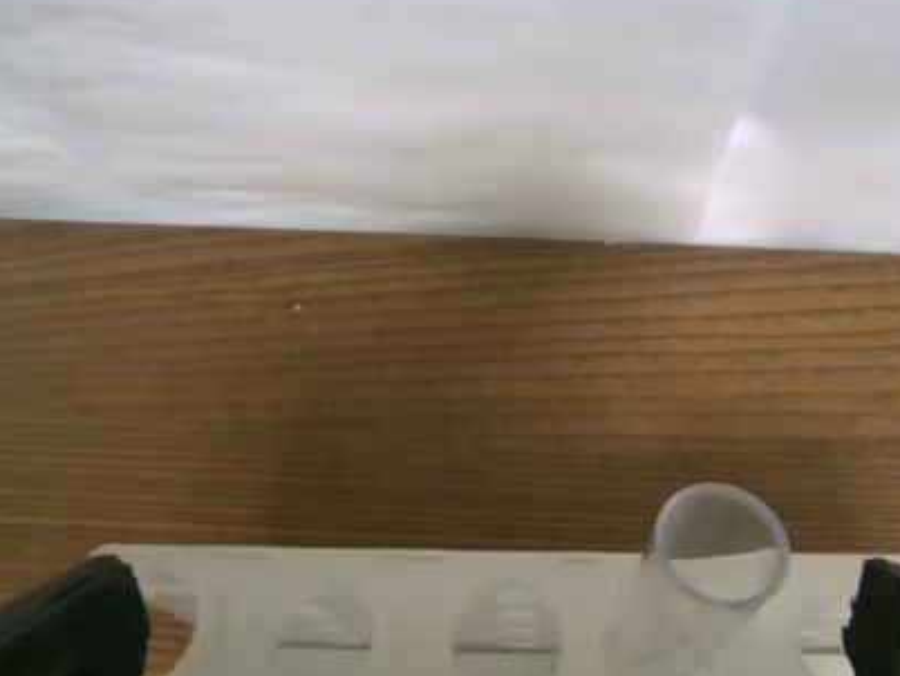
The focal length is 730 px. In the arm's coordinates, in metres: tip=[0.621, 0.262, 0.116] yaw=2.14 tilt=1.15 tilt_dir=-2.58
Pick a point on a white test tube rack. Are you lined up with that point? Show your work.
White test tube rack: at (520, 663)
Going straight down, the gripper lands at: (509, 645)
Gap right in the picture ≈ 0.002 m
Gap up in the picture ≈ -0.002 m
Picture right, in the arm's axes = (cos(yaw), sin(yaw)) = (cos(2.14), sin(2.14)) = (-0.539, 0.842)
Picture up, in the arm's axes = (-sin(yaw), cos(yaw)) = (-0.842, -0.539)
Move = gap right × picture right + gap up × picture up = 0.002 × (-0.539, 0.842) + (-0.002) × (-0.842, -0.539) = (0.001, 0.003) m
Target = tip + move = (0.621, 0.262) + (0.001, 0.003) = (0.622, 0.265) m
Length of the move = √(0.001² + 0.003²) = 0.003 m
Lined up (within 0.02 m)? 0.003 < 0.02, so yes
